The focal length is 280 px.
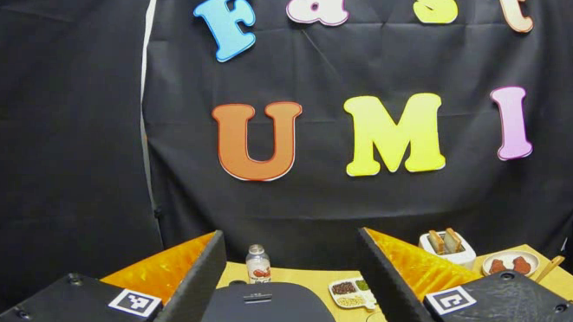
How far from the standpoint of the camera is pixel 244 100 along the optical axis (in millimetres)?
924

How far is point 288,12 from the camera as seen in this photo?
2.827ft

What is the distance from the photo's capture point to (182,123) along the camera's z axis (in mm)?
971

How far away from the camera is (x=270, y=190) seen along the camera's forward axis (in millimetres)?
904

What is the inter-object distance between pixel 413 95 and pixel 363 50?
24.1 centimetres

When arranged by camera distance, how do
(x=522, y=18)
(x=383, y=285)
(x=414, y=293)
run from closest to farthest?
(x=414, y=293) → (x=383, y=285) → (x=522, y=18)

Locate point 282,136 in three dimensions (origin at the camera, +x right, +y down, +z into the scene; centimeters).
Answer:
(-1.4, -9.1, 90.4)

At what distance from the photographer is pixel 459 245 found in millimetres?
529

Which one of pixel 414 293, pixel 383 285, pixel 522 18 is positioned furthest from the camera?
pixel 522 18

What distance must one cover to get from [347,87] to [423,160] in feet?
1.211

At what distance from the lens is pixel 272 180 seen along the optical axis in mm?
907

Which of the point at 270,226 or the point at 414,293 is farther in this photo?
the point at 270,226

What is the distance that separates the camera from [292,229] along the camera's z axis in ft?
2.908

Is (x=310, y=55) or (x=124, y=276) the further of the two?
(x=310, y=55)

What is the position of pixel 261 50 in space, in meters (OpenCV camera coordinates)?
(-0.092, -0.438, 0.901)

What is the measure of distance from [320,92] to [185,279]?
85.0 centimetres

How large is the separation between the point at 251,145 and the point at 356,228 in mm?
463

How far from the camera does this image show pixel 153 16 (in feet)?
3.052

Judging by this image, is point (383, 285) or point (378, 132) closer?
point (383, 285)

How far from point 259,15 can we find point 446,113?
0.777m

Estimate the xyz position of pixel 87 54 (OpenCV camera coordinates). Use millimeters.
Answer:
(-684, -362, 693)

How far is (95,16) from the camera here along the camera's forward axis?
0.676 metres

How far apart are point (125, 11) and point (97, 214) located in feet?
2.800
